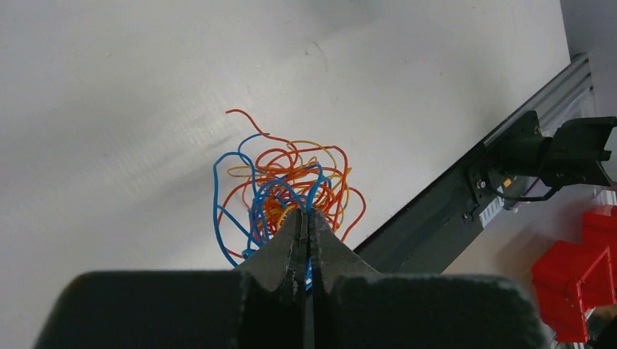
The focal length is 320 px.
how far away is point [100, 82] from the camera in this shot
26.3 cm
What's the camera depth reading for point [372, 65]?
38.5 cm
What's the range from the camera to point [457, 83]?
45.6 cm
